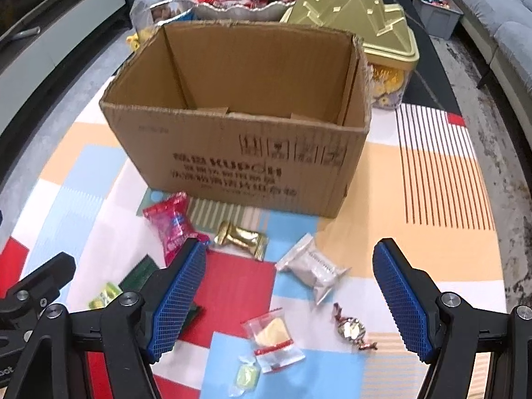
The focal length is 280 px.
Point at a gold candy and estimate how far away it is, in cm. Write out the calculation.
Position in the image: (248, 240)
Edge pixels: (218, 231), (265, 248)
Apparent span = sqrt((265 - 218)**2 + (248 - 231)**2) = 50 px
Actual span ~ 5.4 cm
Depth = focal length * actual span / apparent span = 280 * 5.4 / 50 = 30.2 cm
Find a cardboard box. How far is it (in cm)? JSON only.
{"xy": [243, 149], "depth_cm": 22.7}
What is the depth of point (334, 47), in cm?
29.5
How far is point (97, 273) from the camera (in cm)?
26.3
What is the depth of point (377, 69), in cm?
37.5
